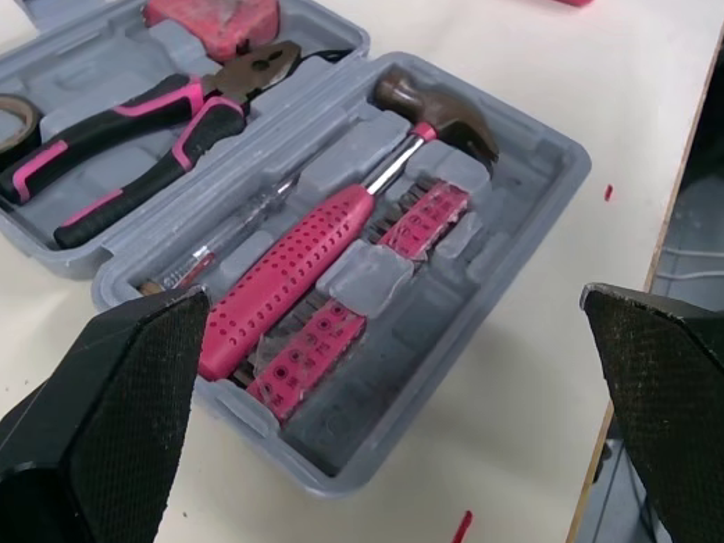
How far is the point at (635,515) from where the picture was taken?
94.7cm

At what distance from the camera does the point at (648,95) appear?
33.8cm

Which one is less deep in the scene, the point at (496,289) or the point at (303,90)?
The point at (496,289)

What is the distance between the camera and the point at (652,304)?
8.7cm

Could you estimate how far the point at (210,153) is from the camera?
23.7cm

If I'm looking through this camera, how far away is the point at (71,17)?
27.3cm

